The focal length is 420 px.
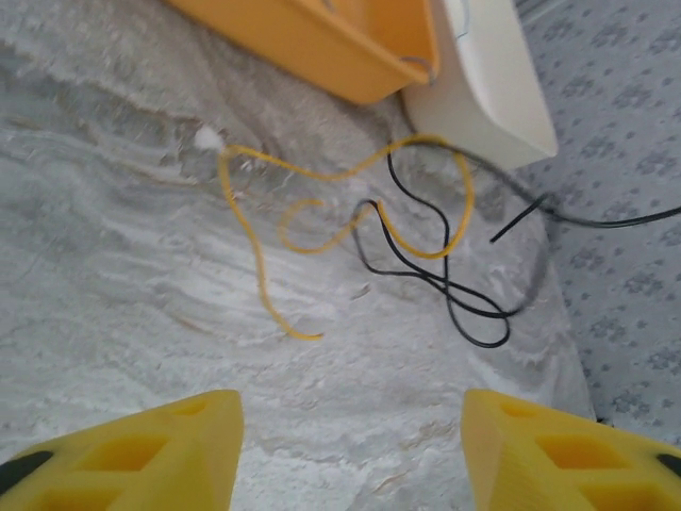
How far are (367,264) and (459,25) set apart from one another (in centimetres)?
49.3

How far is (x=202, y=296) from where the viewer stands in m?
0.22

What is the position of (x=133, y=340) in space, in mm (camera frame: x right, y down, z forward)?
(-98, 39, 191)

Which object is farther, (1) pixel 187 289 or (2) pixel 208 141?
(2) pixel 208 141

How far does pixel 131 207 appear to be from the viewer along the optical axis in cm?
20.7

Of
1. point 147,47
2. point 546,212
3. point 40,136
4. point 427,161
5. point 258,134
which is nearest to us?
point 40,136

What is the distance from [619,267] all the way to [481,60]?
38.8 cm

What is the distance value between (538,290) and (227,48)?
49.2 cm

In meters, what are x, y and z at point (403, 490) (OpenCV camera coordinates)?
(0.040, 0.162, 0.287)

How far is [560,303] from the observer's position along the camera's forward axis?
622 mm

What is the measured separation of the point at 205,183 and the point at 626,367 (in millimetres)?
682

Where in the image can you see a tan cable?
(259, 262)

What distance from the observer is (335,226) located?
313 mm

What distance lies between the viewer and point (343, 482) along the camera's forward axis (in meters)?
0.25

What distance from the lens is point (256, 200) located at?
265 mm

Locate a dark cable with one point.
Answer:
[485, 343]

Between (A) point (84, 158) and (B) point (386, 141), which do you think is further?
(B) point (386, 141)

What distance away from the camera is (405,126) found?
0.43m

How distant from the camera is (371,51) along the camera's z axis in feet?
0.91
